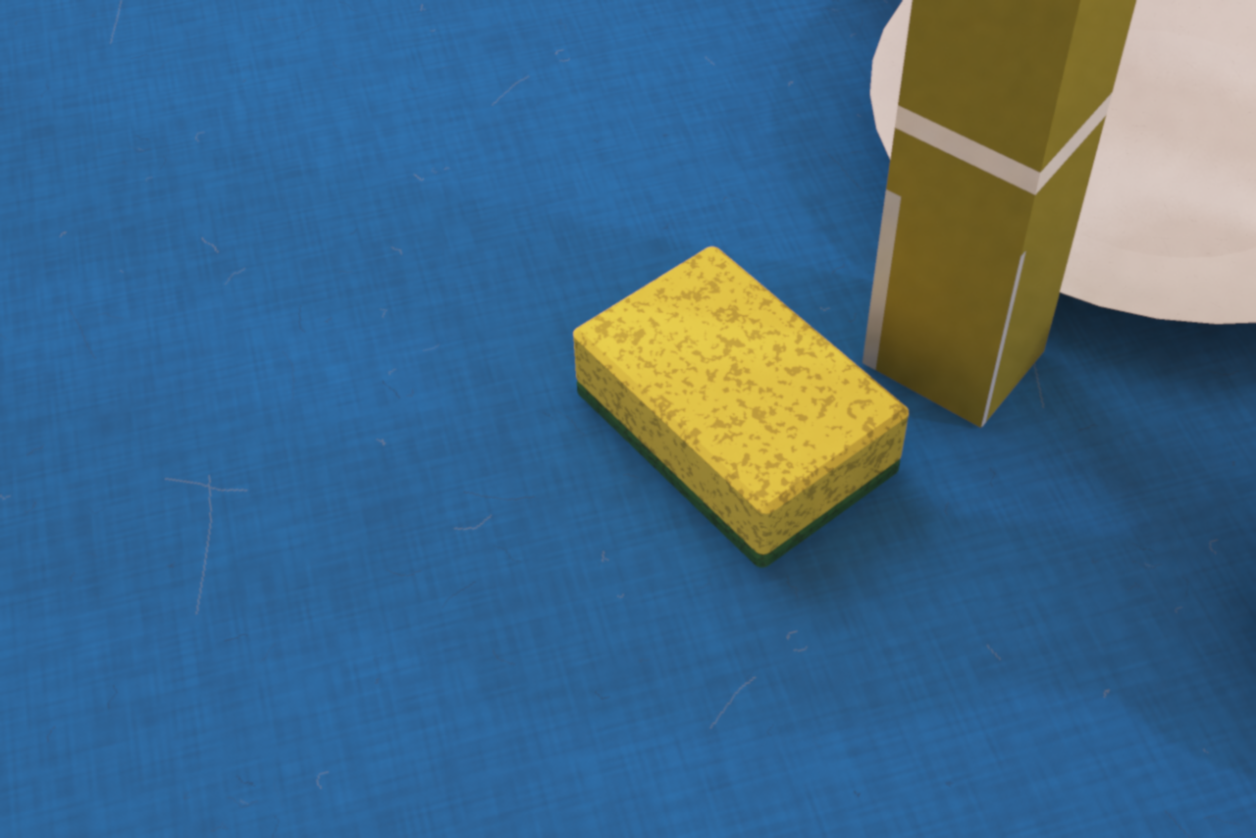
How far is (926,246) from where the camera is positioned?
49.1cm

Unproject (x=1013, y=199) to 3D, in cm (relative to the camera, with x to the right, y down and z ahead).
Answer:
(10.2, -5.8, 45.7)

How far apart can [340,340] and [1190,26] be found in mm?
333

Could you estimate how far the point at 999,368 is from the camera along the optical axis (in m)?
0.511

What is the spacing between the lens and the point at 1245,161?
594 mm

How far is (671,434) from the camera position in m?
0.498

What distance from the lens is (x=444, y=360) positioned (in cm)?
55.1

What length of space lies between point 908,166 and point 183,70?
0.300 m

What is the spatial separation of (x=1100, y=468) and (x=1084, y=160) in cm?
9.9

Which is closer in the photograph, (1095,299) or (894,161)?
(894,161)

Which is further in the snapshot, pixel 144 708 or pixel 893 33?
pixel 893 33

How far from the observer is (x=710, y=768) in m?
0.461

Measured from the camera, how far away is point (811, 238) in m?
0.581

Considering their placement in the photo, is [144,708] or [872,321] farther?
[872,321]

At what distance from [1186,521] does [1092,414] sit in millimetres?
46

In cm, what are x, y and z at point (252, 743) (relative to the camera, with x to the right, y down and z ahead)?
(-10.2, 8.8, 46.8)

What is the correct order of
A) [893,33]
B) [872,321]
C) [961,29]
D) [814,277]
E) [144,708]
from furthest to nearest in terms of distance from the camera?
[893,33], [814,277], [872,321], [144,708], [961,29]

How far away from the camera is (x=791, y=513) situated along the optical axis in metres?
0.487

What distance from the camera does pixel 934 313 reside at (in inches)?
19.99

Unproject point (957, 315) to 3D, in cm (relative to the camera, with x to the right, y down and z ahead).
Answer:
(9.6, -3.0, 50.2)

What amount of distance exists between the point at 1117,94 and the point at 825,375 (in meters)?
0.192

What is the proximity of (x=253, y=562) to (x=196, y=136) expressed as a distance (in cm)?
18.8

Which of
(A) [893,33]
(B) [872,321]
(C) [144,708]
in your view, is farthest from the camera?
(A) [893,33]
